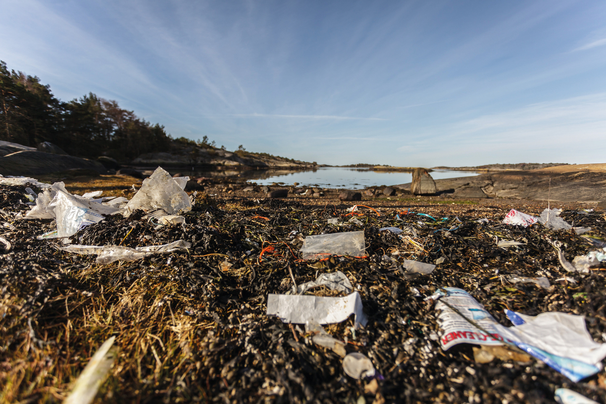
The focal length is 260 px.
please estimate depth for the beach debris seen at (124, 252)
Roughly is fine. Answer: 51 cm
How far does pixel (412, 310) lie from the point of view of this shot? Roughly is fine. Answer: 48 cm
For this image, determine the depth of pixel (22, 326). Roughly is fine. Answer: 46 cm
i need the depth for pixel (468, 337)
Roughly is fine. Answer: 46 cm
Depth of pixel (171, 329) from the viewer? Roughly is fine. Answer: 47 cm
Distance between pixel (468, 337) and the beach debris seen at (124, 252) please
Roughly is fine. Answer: 66 cm
